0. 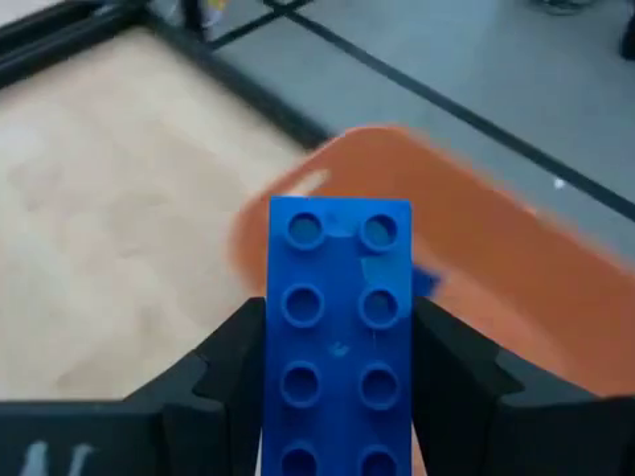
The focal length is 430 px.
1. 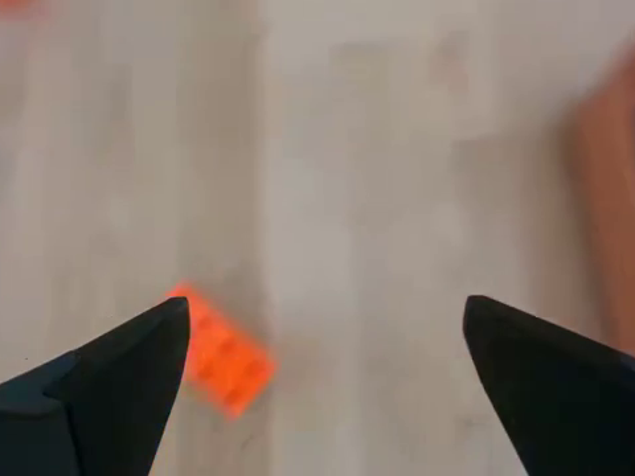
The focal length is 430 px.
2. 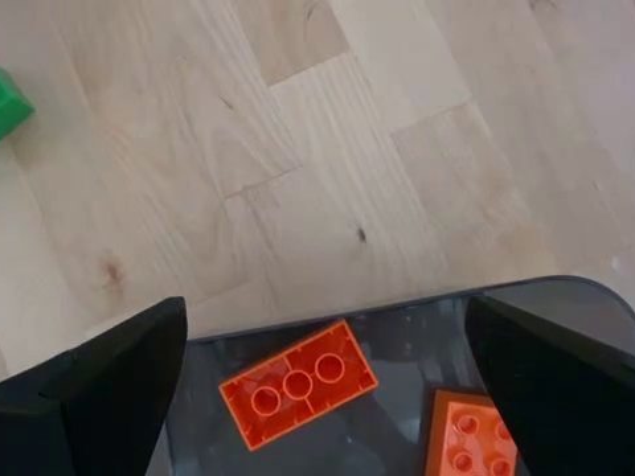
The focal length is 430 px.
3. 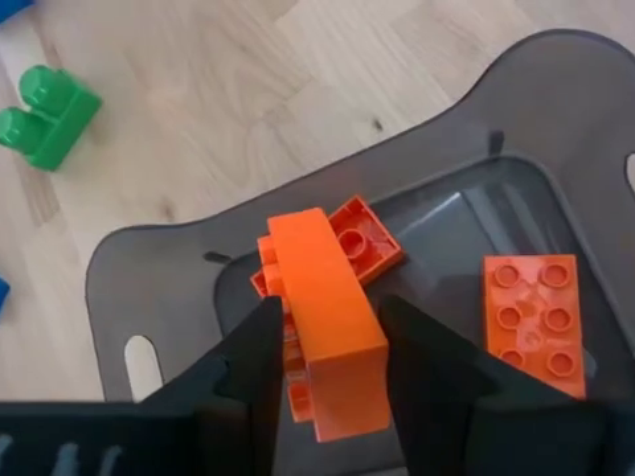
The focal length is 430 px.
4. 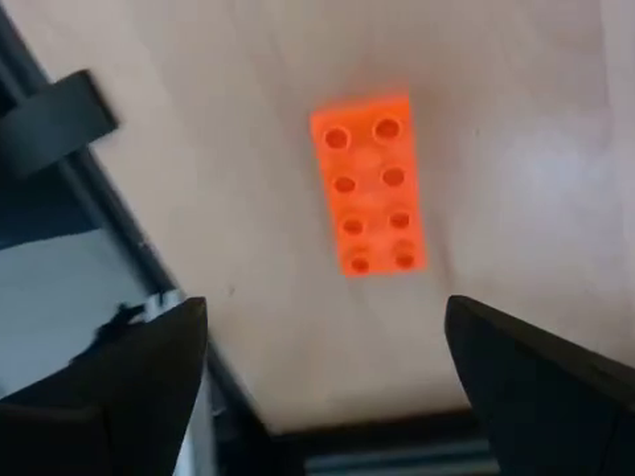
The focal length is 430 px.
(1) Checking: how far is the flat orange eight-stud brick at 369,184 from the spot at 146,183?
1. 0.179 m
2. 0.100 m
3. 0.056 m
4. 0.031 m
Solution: 2
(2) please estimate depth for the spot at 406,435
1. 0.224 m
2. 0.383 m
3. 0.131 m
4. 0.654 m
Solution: 1
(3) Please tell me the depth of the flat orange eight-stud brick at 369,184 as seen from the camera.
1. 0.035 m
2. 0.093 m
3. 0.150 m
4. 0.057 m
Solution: 3
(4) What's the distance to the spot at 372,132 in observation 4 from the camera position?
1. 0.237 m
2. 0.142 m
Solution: 2
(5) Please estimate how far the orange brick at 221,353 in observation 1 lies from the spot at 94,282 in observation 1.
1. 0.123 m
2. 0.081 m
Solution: 2
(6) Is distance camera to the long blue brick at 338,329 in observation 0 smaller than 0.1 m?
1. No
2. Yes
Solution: 2
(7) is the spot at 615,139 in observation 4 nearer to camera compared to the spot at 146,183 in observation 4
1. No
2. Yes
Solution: 2
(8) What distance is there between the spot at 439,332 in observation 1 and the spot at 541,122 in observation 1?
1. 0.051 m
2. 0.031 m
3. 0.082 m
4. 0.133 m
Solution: 4
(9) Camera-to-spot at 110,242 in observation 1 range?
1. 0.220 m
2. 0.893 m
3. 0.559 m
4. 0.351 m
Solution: 1
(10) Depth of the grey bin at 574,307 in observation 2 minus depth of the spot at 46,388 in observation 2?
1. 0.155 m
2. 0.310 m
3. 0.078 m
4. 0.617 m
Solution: 1
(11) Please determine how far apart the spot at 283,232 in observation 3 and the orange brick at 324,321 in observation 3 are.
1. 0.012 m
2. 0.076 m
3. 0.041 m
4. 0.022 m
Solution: 3
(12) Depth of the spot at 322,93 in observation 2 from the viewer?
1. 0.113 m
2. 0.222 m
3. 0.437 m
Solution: 2
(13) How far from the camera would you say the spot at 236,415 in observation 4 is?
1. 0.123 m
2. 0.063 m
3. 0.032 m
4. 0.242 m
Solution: 4
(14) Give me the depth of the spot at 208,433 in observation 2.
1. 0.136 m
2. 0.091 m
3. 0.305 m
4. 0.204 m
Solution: 4
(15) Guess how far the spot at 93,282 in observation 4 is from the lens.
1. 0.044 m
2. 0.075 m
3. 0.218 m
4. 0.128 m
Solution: 3
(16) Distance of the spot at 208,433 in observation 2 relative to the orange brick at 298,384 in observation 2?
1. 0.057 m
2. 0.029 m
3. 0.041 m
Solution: 1
